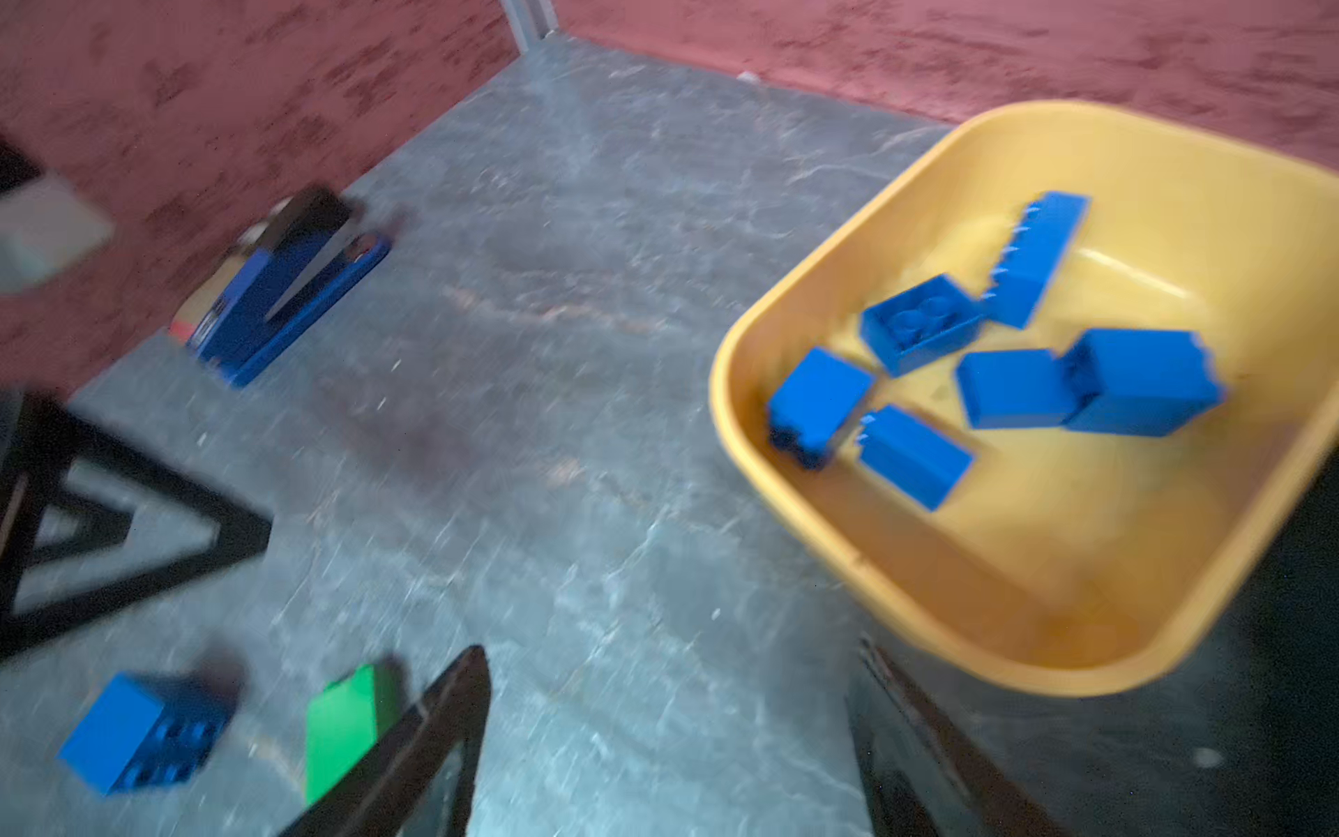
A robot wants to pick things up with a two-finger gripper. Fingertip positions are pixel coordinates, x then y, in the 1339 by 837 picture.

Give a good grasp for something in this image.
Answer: [[864, 515], [939, 425]]

